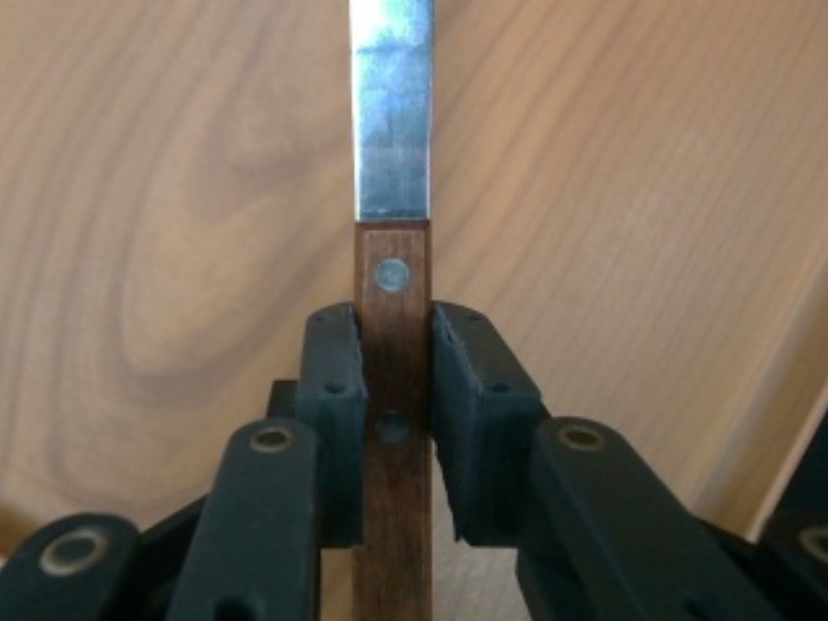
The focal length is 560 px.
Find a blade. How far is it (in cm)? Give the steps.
Location: (392, 109)
Edge pixels: (353, 111), (430, 111)
Span in pixels = 430 - 353 = 77 px
Real span ≈ 1.2 cm
Depth = focal length × real span / span in pixels = 560 × 1.2 / 77 = 8.7 cm
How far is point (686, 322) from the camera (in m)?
0.140
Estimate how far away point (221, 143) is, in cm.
13.5
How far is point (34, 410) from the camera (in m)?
0.132
